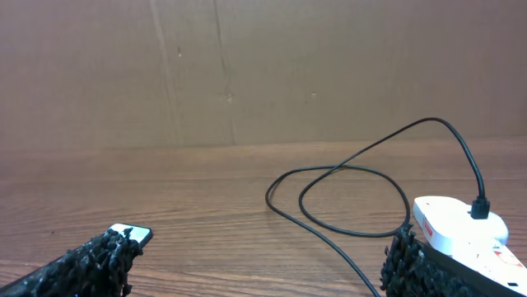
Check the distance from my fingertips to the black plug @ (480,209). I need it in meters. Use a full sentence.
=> The distance from the fingertips to the black plug @ (480,209) is 0.281m.
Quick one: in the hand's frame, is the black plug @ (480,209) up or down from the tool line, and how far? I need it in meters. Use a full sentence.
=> For the arm to point straight at the black plug @ (480,209), its up/down shift in the gripper's frame is 0.097m down.
